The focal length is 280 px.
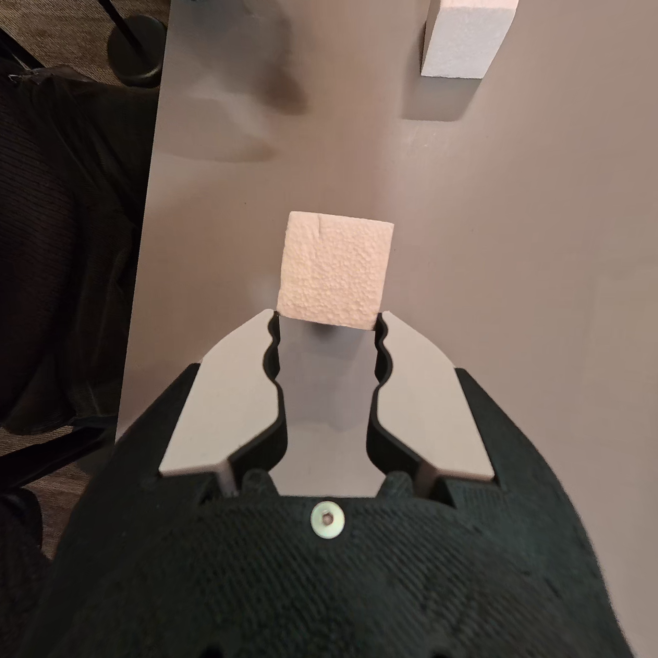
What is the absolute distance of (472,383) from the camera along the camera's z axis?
0.09 m

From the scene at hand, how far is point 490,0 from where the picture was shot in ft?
0.57

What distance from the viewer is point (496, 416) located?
0.08m

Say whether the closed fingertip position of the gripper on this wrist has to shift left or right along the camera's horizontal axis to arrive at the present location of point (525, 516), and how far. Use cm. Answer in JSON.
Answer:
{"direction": "right", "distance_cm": 4.0}

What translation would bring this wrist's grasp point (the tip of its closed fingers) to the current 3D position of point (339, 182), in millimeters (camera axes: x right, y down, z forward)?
(9, -113, 81)

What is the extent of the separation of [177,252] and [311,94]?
172mm

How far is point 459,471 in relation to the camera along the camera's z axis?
63 millimetres

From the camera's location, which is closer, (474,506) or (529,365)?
(474,506)

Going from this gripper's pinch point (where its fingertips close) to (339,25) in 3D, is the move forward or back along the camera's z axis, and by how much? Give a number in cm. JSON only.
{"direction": "forward", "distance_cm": 8.3}

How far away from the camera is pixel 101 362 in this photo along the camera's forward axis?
1.002 ft

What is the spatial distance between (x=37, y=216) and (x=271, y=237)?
230 mm

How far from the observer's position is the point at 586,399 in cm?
21.3

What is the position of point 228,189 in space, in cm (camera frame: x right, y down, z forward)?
(-8.5, -11.7, 23.2)

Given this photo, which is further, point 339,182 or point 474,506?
point 339,182

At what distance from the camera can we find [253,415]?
75 mm

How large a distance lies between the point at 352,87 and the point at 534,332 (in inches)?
9.70

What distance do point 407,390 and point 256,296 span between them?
6.84 inches

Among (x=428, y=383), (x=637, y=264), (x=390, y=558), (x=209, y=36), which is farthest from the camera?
(x=209, y=36)

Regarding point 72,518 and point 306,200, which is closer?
point 72,518

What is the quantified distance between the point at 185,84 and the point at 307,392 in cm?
28.0

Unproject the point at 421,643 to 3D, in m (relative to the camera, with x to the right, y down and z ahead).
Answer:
(0.013, 0.043, 0.038)

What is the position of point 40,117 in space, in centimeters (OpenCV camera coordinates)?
(-30.5, -22.3, 29.2)

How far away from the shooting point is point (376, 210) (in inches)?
8.85

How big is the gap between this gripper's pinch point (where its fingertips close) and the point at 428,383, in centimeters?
7.1

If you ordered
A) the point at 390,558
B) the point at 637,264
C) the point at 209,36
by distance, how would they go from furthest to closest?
the point at 209,36 > the point at 637,264 > the point at 390,558

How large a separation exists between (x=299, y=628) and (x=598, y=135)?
33.8 cm

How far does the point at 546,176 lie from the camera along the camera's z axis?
0.22m
